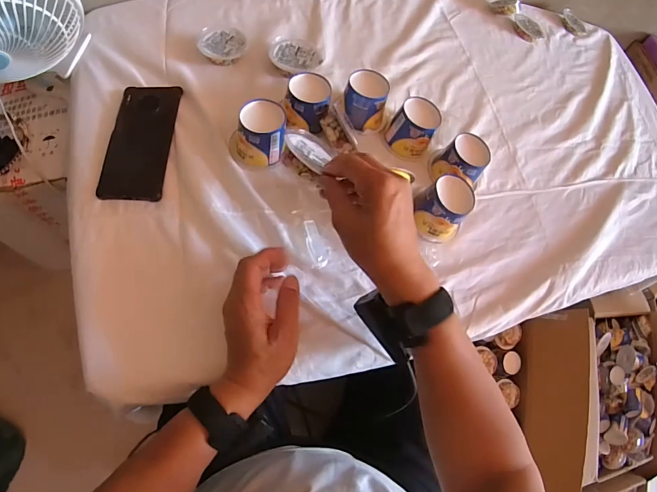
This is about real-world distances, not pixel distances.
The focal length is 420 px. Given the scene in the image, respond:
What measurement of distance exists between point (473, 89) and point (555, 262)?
28.3 centimetres

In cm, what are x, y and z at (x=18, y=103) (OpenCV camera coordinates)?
(-47.9, -25.4, 50.8)

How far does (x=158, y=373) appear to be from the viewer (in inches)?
14.27

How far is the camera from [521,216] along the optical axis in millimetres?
522

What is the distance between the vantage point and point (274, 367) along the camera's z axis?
33.8cm

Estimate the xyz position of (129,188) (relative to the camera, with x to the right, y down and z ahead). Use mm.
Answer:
(-214, -69, 417)

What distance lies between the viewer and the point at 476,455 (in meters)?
0.278

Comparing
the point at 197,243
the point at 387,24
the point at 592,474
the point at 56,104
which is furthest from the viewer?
the point at 592,474

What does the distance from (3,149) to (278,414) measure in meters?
0.546

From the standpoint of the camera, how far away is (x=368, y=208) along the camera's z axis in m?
0.324

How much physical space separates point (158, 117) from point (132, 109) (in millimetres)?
38

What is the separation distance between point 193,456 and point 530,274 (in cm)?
43.4

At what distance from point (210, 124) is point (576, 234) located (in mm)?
514

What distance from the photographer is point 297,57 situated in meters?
0.515

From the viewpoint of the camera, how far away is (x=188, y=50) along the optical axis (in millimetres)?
507

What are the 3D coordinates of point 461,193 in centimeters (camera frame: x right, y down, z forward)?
(14.5, -5.9, 43.6)

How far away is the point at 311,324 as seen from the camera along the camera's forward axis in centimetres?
41.6

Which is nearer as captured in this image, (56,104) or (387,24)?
(56,104)

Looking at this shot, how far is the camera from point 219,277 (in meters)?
0.409

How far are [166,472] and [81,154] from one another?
367 mm

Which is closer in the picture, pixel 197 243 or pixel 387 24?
pixel 197 243

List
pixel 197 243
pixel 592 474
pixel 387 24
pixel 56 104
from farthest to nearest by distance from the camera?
1. pixel 592 474
2. pixel 387 24
3. pixel 56 104
4. pixel 197 243
